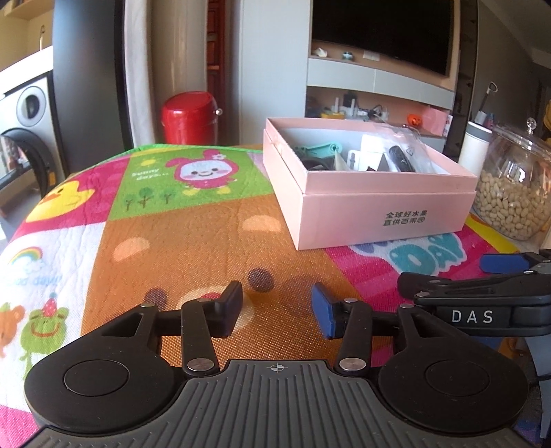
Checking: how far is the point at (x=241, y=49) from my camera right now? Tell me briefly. The distance between the lens and the point at (x=241, y=49) is 49.9 in.
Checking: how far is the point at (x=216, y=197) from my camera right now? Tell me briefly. The distance between the lens and the point at (x=216, y=197) is 10.9 in.
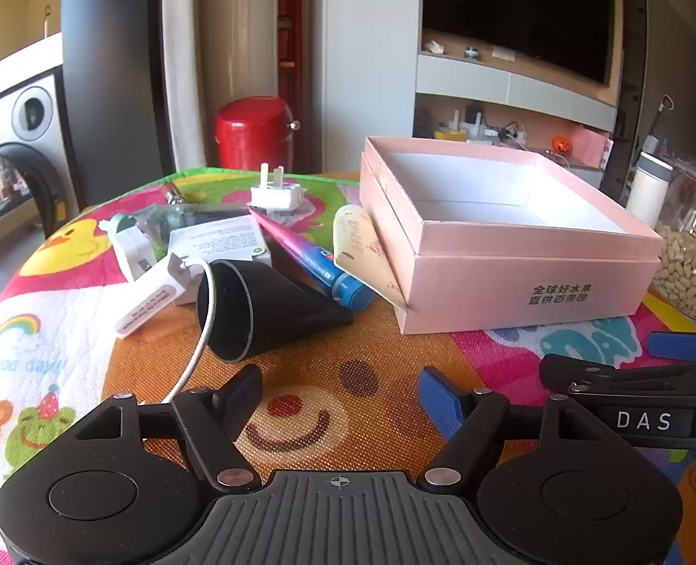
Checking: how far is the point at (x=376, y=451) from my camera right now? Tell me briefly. The distance between the lens and the point at (x=376, y=451) is 5.3 in.
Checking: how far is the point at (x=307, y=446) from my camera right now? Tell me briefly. The distance between the lens and the point at (x=307, y=446) is 5.3 in.
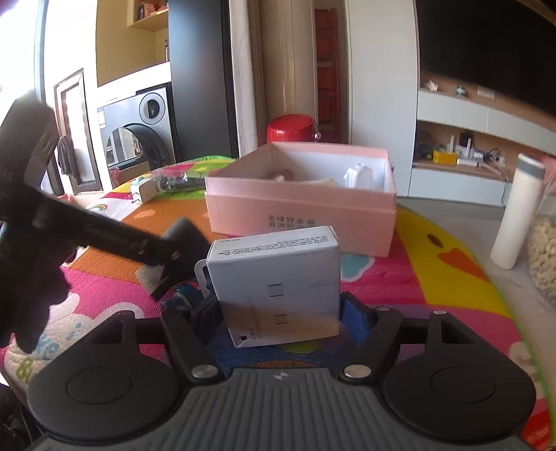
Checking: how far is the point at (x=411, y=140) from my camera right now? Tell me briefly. The distance between the lens and the point at (x=411, y=140) is 57.8 in.
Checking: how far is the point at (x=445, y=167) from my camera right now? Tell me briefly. The distance between the lens and the point at (x=445, y=167) is 60.9 in.
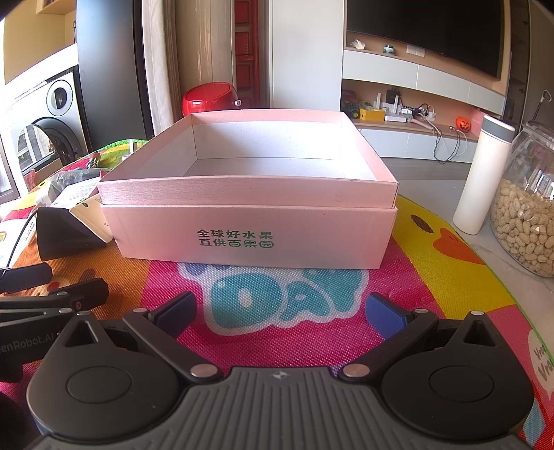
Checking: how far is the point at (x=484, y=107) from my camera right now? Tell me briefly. The distance between the lens and the point at (x=484, y=107) is 60.1 in.
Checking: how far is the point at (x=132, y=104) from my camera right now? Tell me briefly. The distance between the lens and the point at (x=132, y=104) is 35.9 in.
